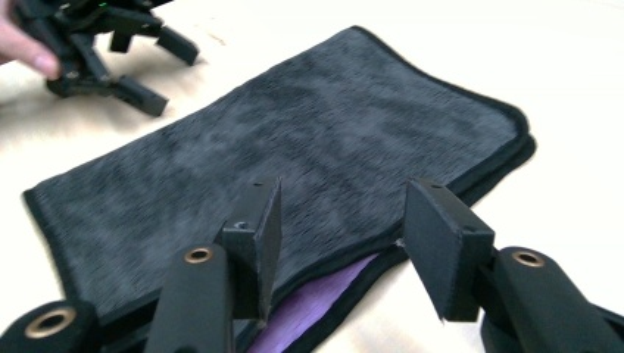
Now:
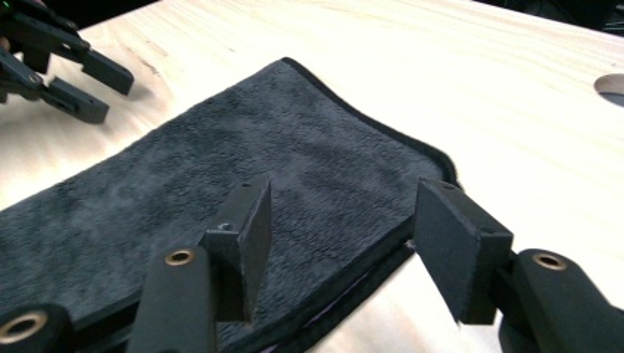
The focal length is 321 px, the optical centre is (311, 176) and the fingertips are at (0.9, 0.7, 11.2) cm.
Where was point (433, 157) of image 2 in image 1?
[504, 110]
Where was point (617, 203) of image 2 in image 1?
out of view
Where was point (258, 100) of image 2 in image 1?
[331, 63]
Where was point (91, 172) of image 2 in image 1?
[187, 121]
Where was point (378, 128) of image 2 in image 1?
[448, 87]
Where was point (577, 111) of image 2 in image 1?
out of view
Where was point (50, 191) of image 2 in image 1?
[155, 135]
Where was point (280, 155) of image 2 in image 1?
[357, 108]
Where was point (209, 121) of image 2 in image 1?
[289, 79]
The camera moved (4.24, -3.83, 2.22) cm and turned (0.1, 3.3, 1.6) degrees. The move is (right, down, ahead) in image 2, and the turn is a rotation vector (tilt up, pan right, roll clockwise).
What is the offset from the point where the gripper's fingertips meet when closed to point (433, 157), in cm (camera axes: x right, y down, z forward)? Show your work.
Same point in image 1: (504, 110)
Lens distortion: small
Corrected for the turn = (504, 110) rotated by (-0.1, -3.3, -1.6) degrees = (478, 108)
Parallax in y = 108 − 157 = -49 px
Pixels from centre = 108 − 176 = -68 px
Depth = (focal length × move down − pixels from centre × move ahead) / parallax = (321 × (-3.83) − (-68) × 2.22) / (-49) = (-1229.43 − (-150.96)) / (-49) = -1078.47 / (-49) = 22.0 cm
Right of the camera = (x − centre x) × depth / focal length = (433 − 311) × 22.0 / 321 = 8.4 cm
Down from the camera = (y − centre y) × depth / focal length = (157 − 176) × 22.0 / 321 = -1.3 cm
From the fingertips = (right, down, depth) − fingertips = (8.4, -1.3, 22.0) − (0.9, 0.7, 11.2) = (7.5, -2.0, 10.8) cm
Between the fingers? no
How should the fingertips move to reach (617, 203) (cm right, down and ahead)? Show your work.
Same point in image 1: out of view, so can't triangulate
Depth by eye ≈ 19.0 cm
Right of the camera ≈ 18.3 cm
Down from the camera ≈ 1.6 cm
From the fingertips = (right, down, depth) − fingertips = (18.3, 1.6, 19.0) − (0.9, 0.7, 11.2) = (17.4, 0.9, 7.8) cm
Between the fingers? no
